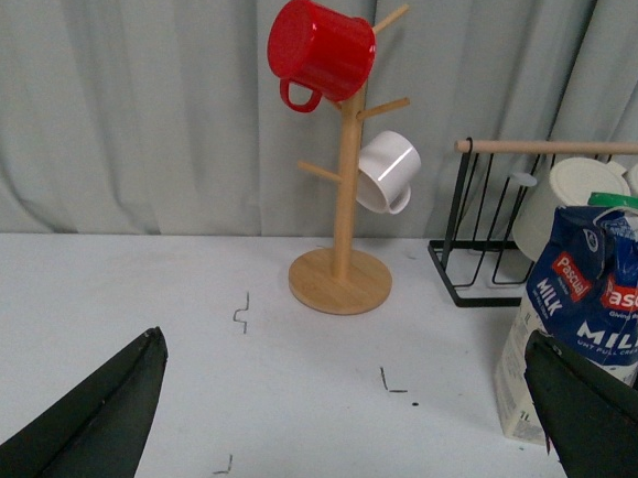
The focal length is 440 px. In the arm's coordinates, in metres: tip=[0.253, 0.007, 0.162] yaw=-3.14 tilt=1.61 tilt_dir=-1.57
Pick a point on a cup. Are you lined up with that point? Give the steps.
Cup: at (321, 49)
Going straight down, the gripper lands: below the image
Error right in the image: about 0.007 m
Error up in the image: about 0.293 m
Image right, in the arm's axes = (cos(yaw), sin(yaw)) = (cos(-3.14), sin(-3.14)) = (-1.000, -0.002)
Image up, in the arm's axes = (-sin(yaw), cos(yaw)) = (0.002, -1.000)
Move = error right * image right + error up * image up = 0.007 * (-1.000, -0.002) + 0.293 * (0.002, -1.000) = (-0.006, -0.293) m
New position = tip + move = (0.253, 0.007) + (-0.006, -0.293) = (0.247, -0.286) m
Length of the move = sqrt((-0.006)^2 + (-0.293)^2) = 0.293 m
Lined up (within 0.02 m)? 0.293 >= 0.02, so no
